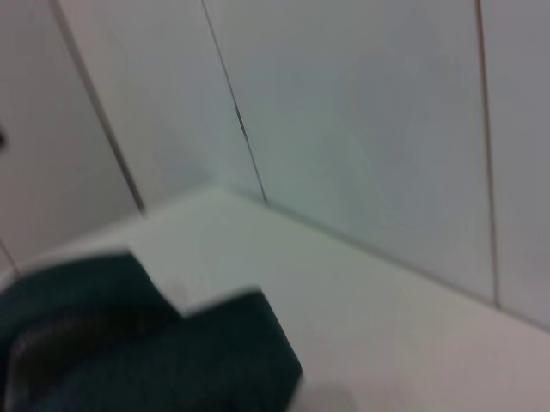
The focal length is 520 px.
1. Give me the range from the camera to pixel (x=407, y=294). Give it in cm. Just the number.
49.1
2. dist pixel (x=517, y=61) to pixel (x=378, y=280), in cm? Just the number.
25.2
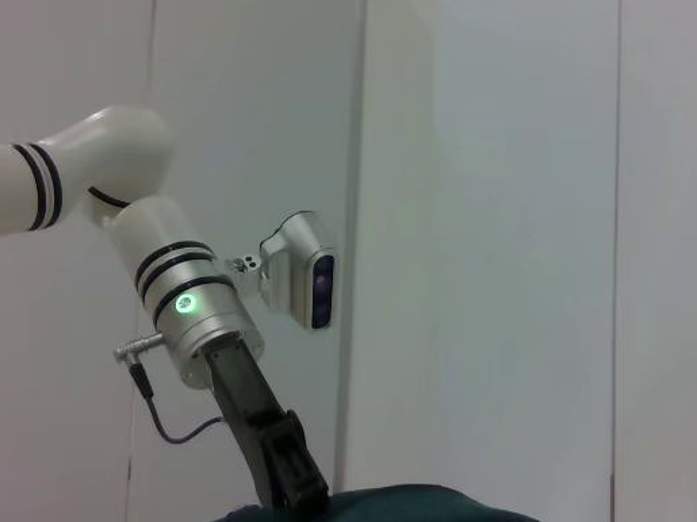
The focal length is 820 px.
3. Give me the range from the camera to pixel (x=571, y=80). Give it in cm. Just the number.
81.7
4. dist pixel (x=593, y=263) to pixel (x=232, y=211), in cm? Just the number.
84.3
